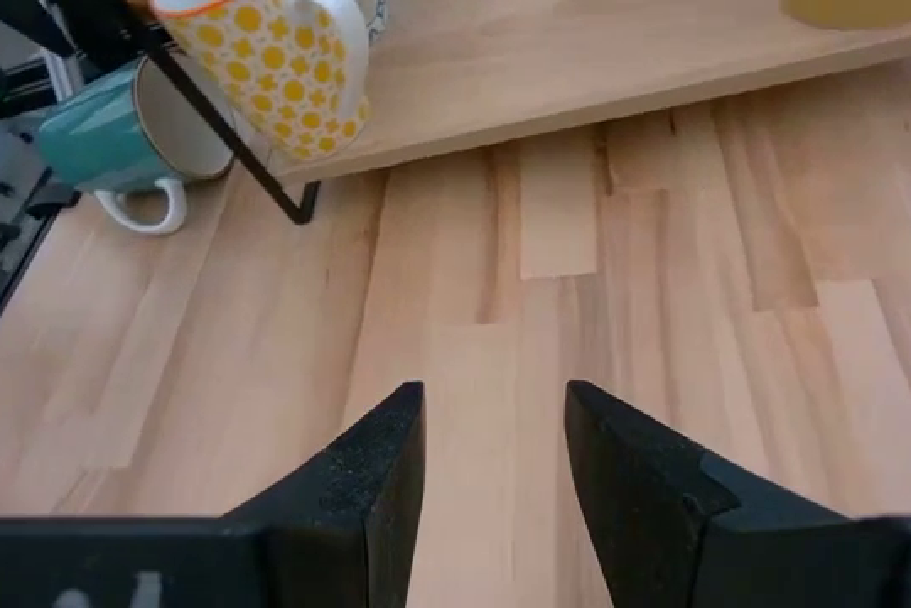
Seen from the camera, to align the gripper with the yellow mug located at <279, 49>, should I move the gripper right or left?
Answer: left
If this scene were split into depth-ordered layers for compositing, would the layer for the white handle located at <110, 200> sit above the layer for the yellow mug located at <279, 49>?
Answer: no
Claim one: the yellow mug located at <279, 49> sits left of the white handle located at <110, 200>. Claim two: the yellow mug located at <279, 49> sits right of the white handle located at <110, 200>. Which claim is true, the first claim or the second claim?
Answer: the second claim
